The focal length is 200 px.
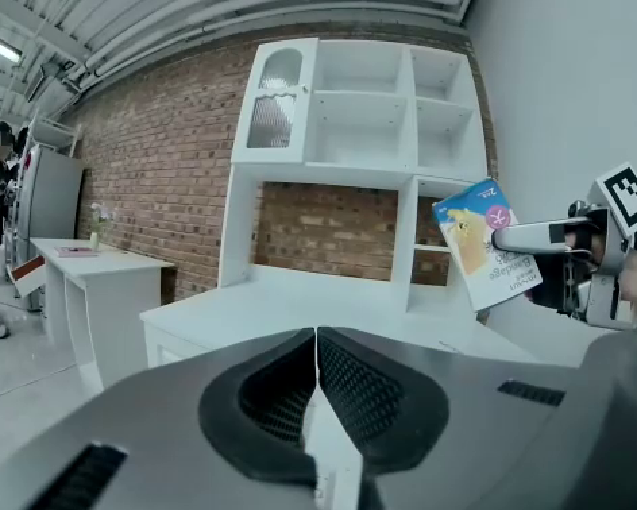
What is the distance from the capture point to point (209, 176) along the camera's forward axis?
1059mm

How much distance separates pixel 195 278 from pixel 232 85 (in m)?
1.27

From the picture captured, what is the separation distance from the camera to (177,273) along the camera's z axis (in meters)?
1.12

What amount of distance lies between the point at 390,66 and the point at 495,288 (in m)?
1.12

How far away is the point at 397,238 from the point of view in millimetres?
869

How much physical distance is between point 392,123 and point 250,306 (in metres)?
0.99

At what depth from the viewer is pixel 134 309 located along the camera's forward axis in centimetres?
82.5

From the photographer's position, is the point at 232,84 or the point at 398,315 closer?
the point at 398,315

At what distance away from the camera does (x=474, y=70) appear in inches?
32.52

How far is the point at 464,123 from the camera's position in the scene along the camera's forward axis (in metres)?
0.67

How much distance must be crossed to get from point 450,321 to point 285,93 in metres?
1.06

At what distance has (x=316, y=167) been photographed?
71.0 cm

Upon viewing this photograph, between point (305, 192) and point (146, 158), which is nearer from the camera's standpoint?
point (305, 192)

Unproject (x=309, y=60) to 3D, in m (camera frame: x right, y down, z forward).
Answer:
(-0.030, -0.820, 0.637)

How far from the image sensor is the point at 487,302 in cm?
18.6

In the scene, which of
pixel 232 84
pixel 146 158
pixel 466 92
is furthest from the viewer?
pixel 146 158

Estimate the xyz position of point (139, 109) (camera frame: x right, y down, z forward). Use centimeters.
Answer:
(-151.3, -118.7, 110.5)

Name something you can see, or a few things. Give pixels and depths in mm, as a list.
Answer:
- red brick wall (166,180): 1098 mm
